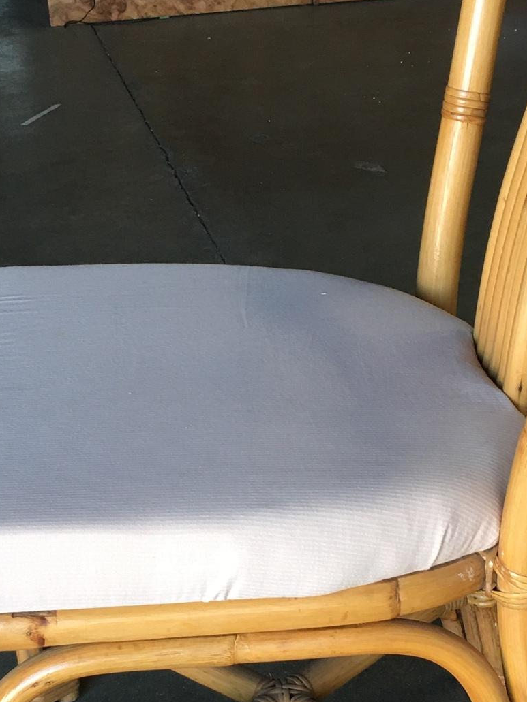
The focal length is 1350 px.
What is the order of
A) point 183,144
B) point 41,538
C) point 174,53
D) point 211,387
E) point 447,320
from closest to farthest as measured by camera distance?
1. point 41,538
2. point 211,387
3. point 447,320
4. point 183,144
5. point 174,53

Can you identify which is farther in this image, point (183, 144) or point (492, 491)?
point (183, 144)

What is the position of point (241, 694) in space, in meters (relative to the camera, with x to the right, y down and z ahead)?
(-0.02, 0.30, 1.17)

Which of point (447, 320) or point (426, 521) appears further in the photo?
point (447, 320)

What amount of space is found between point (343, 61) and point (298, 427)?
9.88 feet

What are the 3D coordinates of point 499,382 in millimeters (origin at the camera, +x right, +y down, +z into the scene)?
(177, 24, 1014)

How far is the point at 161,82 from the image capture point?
3647mm

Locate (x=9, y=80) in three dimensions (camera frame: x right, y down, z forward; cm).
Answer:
(-69, -73, 373)

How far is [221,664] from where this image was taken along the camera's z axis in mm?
863

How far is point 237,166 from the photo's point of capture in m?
2.96

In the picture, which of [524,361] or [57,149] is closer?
[524,361]

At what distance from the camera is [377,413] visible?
2.96 ft

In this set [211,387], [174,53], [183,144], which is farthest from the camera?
[174,53]

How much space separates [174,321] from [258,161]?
200 cm

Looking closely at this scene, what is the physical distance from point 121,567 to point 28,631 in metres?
0.08

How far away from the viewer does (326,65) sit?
374cm

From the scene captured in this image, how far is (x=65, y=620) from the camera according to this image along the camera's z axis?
807 millimetres

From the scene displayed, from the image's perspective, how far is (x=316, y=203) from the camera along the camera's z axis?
2710 millimetres

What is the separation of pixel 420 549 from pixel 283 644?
0.35 ft

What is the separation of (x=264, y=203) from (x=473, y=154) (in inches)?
63.7

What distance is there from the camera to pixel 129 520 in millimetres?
784

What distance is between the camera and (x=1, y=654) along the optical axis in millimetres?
1469

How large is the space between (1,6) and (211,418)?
393 centimetres
